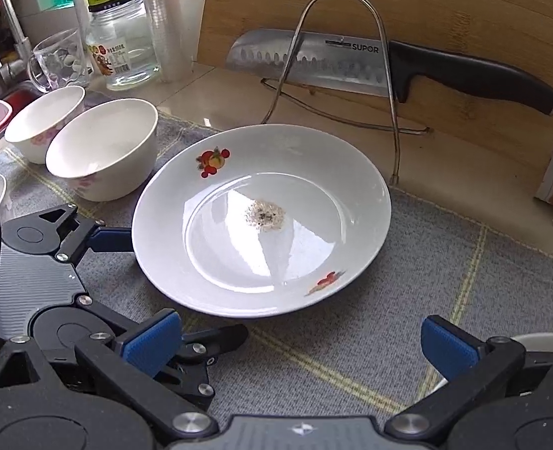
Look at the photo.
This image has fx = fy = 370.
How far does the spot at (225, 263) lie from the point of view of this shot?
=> 0.251 m
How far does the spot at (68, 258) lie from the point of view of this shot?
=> 0.186 m
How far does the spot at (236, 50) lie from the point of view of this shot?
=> 0.329 m
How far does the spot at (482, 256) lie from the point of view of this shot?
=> 0.240 m
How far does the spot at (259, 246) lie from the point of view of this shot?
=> 0.258 m
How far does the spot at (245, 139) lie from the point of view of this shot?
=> 0.311 m
